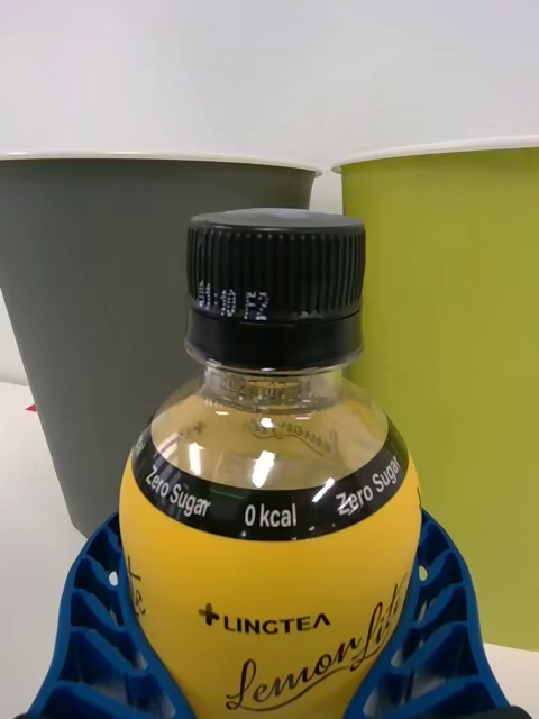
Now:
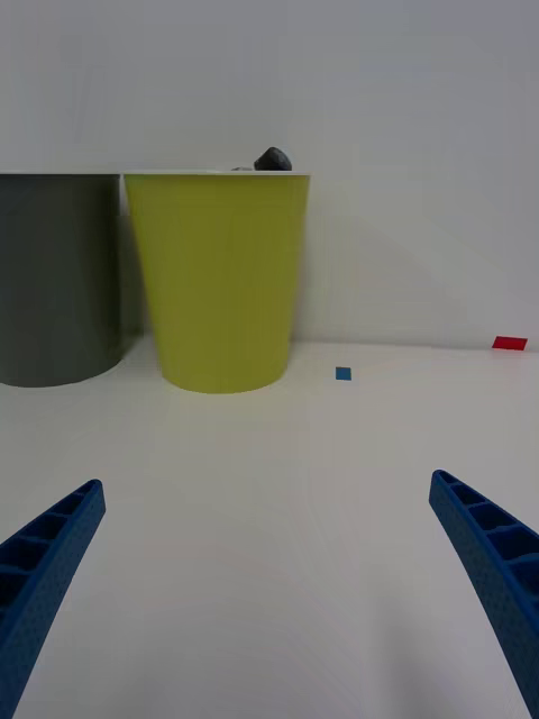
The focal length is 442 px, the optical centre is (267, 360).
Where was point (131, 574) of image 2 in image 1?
out of view
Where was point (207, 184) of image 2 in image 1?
out of view
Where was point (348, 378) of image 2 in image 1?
out of view
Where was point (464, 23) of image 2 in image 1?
out of view
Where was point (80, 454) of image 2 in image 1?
out of view
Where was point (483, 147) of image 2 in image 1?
out of view
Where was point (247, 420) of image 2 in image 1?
out of view
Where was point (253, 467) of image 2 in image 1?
out of view
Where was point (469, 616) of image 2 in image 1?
out of view
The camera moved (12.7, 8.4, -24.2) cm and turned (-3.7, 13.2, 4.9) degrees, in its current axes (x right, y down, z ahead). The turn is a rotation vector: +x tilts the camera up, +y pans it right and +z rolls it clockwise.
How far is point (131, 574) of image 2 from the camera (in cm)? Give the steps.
Same point in image 1: out of view, so can't triangulate
Depth by eye ≈ 27.3 cm
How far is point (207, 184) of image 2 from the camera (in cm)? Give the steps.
Same point in image 1: out of view, so can't triangulate
Depth by eye ≈ 38.5 cm
